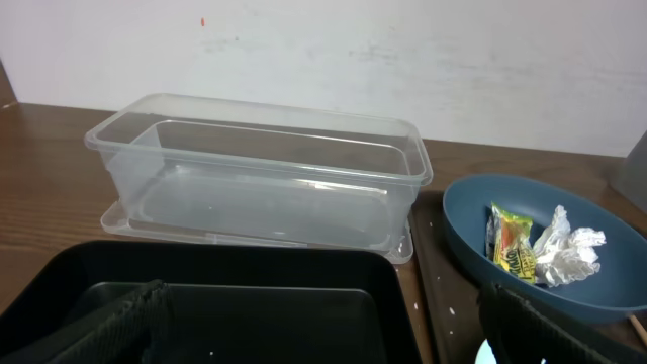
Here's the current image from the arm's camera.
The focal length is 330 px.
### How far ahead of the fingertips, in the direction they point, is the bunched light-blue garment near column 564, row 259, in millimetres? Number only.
No bunched light-blue garment in view.

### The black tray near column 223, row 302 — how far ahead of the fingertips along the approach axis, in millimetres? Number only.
132

